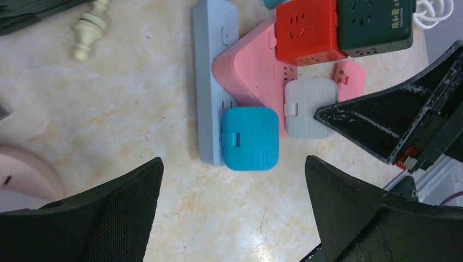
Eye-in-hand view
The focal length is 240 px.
### Would the blue extension socket at (249, 125) need to move right to be level horizontally with the gripper, the gripper staying put? (yes/no)
no

### In what sideways direction, relative to this photo, does the red cube socket at (307, 46) have to be moved to line up with the gripper?
left

### To head to the blue extension socket at (249, 125), should the pink adapter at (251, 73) move down or up in the image?
down

### As seen in the frame, should the blue extension socket at (249, 125) be carried up or down to reach the red cube socket at (307, 46)?
up

### So in this frame, is the gripper off to the right or the left of the pink adapter?
left

